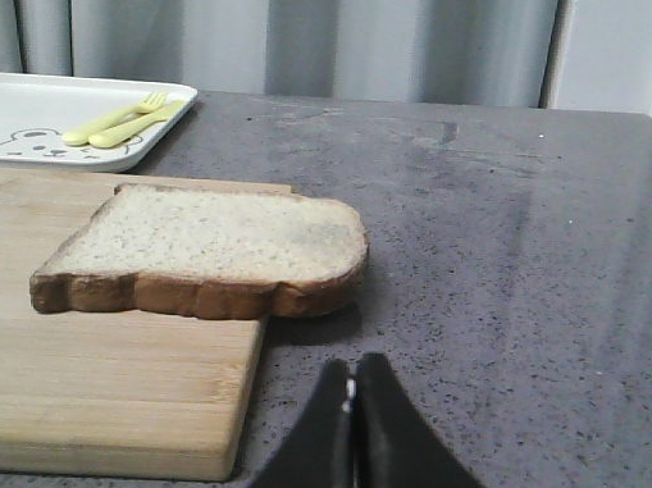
### Write the position of the bread relative to the camera as x, y, z, in metres, using the axes x forward, y right, z up.
(0.287, -0.065, -0.009)

